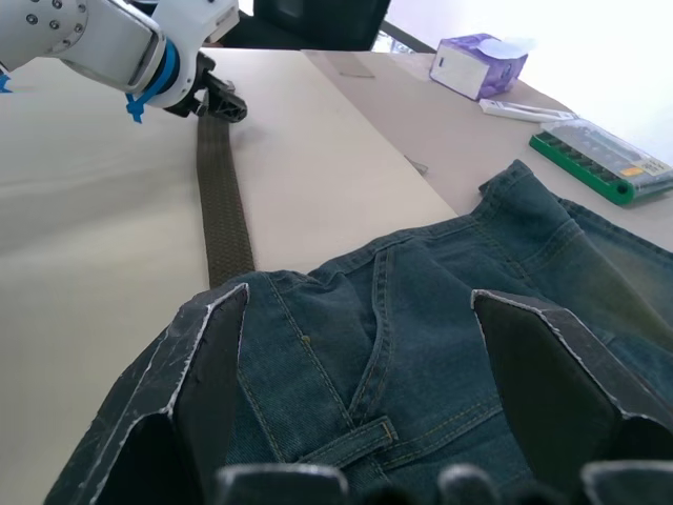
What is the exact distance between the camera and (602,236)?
1.291 feet

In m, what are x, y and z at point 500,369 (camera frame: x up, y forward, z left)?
(-0.026, 0.091, -0.036)

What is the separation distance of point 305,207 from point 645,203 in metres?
0.405

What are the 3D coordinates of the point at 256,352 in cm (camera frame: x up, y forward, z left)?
(-5.6, 22.5, 4.4)

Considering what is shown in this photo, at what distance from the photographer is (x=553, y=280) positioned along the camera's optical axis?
32.7 cm

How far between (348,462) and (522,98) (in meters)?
0.651

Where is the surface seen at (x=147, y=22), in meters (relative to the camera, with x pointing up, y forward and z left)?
(0.157, 0.282, 0.130)

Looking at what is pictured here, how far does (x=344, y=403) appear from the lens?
21.1 centimetres

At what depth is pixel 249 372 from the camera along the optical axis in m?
0.218

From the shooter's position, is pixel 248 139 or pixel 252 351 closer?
pixel 252 351

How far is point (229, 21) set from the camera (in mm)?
337

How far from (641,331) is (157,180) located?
0.389m

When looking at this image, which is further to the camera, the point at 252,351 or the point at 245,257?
the point at 245,257

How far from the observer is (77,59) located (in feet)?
0.855

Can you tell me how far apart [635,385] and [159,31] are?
33.7cm

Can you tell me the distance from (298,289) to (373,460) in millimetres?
108

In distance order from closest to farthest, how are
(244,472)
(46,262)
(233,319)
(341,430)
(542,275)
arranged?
(244,472)
(233,319)
(341,430)
(46,262)
(542,275)

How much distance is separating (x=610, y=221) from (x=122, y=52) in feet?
1.542

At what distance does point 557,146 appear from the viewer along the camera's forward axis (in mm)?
513

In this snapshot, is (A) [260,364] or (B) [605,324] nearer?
(A) [260,364]

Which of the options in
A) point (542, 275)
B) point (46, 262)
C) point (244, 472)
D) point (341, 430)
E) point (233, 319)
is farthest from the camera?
point (542, 275)

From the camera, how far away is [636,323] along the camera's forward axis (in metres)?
0.296

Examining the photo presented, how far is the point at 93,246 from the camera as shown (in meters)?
0.277
